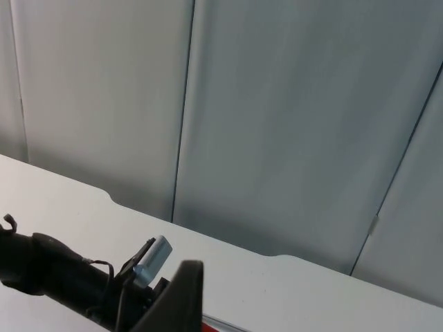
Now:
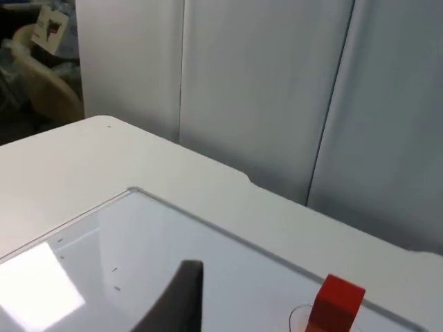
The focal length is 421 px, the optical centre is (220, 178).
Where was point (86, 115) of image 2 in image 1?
out of view
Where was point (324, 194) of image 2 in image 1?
[188, 205]
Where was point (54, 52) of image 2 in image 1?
out of view
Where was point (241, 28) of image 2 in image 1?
[80, 39]
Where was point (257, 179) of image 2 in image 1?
[119, 196]
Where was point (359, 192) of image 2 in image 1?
[220, 203]
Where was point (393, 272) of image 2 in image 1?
[253, 284]
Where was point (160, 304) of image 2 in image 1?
on the gripper
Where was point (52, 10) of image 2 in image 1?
out of view
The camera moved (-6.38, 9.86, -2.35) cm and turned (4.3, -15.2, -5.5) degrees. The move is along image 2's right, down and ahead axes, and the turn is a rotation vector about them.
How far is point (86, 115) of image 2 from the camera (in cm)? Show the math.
Same point in image 1: out of view, so can't triangulate
Estimated depth: about 136.9 cm
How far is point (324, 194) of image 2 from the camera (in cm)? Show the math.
Same point in image 1: (188, 205)
Lens distortion: small
Corrected for the turn = (188, 205) rotated by (-4.3, 15.2, 5.5) degrees = (297, 240)
Disparity in y = 240 - 194 = 46 px
Pixels from centre = 240 - 178 = 62 px
Depth = (focal length * move down - pixels from centre * move ahead) / disparity = (421 * 9.86 - 62 * (-2.35)) / 46 = (4151.06 - (-145.7)) / 46 = 4296.76 / 46 = 93.4 cm
